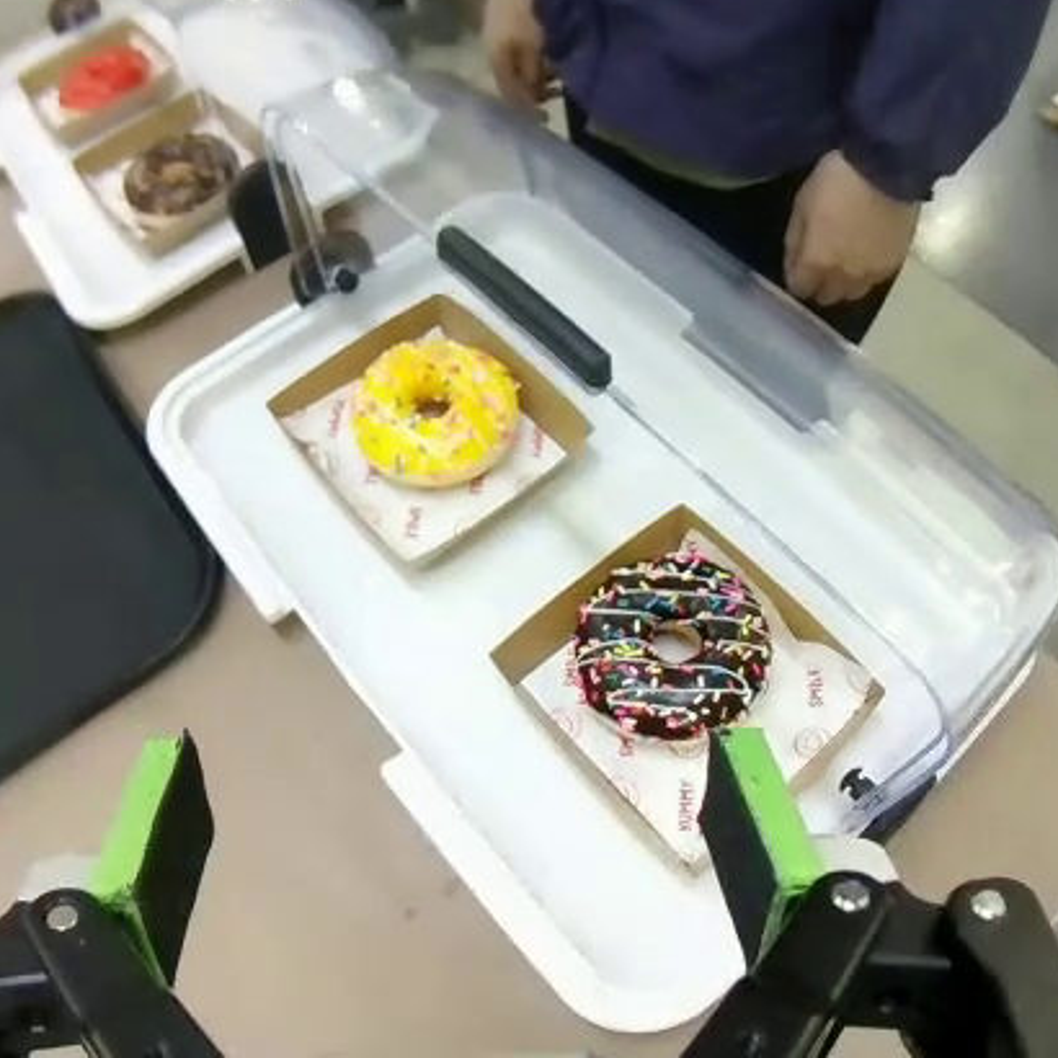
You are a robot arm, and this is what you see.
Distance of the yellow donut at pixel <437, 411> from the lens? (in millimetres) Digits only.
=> 538
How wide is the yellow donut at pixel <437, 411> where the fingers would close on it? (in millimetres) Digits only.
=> 90
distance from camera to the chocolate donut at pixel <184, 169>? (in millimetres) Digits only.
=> 666
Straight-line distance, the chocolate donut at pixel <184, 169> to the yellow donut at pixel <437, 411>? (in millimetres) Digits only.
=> 314
